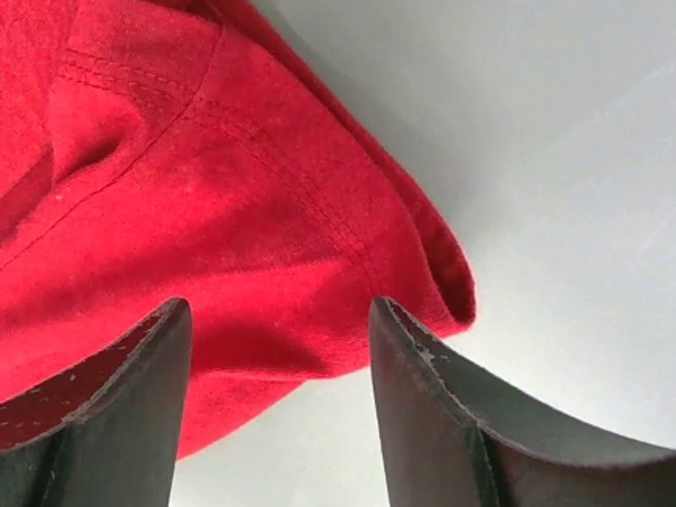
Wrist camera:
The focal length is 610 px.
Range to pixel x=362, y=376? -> 20.4 centimeters
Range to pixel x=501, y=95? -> 15.8 centimeters
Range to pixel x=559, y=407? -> 19.9 centimeters
